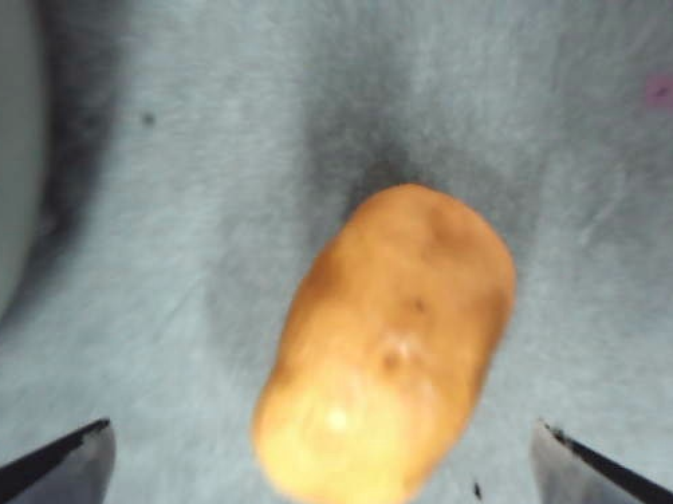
> pointing line of jaws within 30 millimetres of the potato @ column 386, row 353
Yes.
> Would a 30 millimetres advance of the TCP along its approach vector fall short of the potato @ column 386, row 353?
No.
